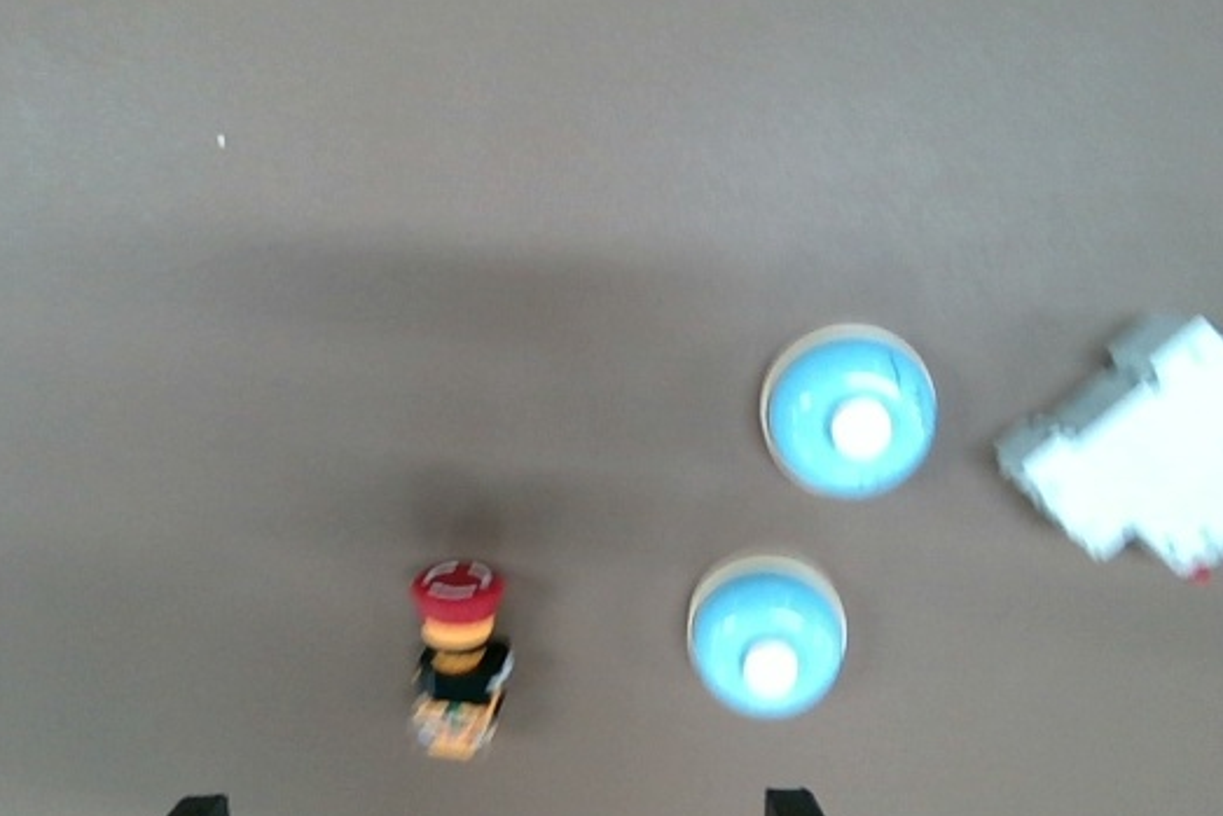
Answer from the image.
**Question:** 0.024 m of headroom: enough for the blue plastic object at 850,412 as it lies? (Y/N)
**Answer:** N

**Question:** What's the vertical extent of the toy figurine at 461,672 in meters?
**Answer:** 0.033

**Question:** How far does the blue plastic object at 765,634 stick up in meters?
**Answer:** 0.041

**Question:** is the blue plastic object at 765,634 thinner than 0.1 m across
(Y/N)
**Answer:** Y

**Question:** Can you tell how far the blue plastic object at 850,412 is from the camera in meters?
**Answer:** 0.315

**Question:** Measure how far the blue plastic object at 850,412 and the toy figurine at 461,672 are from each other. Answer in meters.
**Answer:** 0.186

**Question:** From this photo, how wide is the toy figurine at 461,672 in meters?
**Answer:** 0.040

